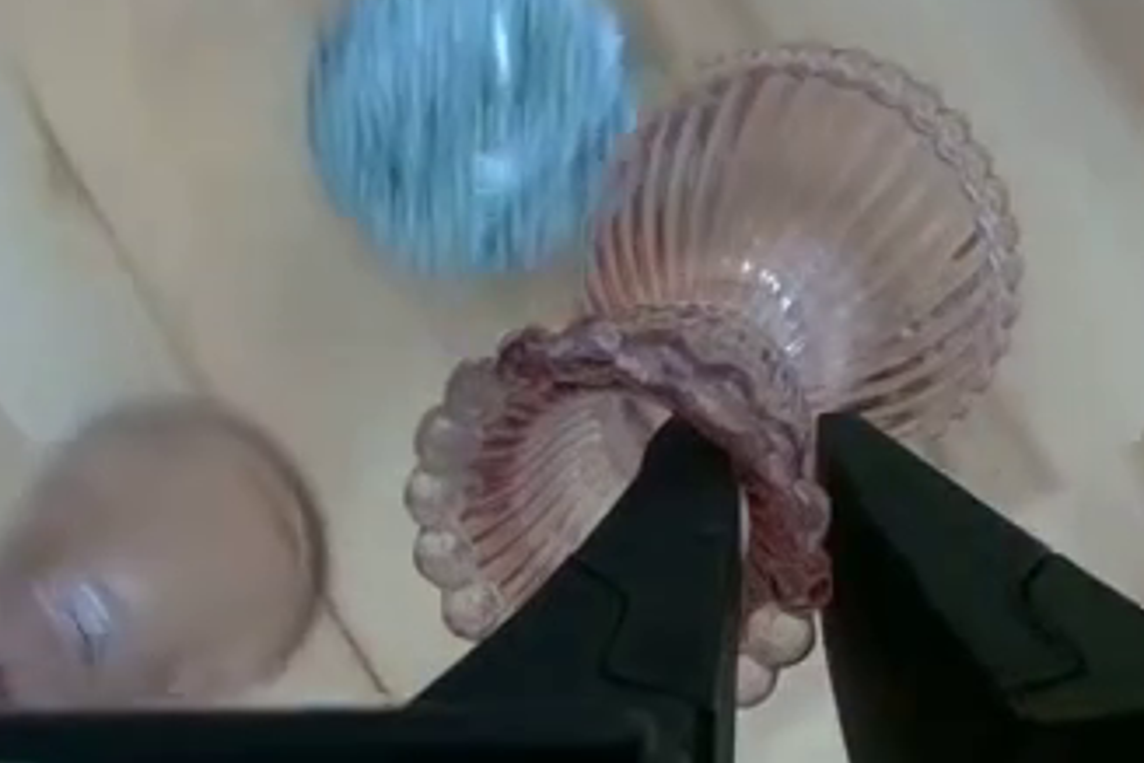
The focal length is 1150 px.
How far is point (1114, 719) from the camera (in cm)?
5.5
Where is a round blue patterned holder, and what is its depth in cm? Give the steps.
Position in the image: (470, 64)
Edges: (313, 105), (634, 105)
Size in the image = 634 - 313 = 321 px
Physical size ≈ 6.1 cm
Depth = focal length · physical size / size in the image = 1150 · 6.1 / 321 = 21.9 cm
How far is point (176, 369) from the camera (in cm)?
25.9
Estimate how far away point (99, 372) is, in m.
0.26
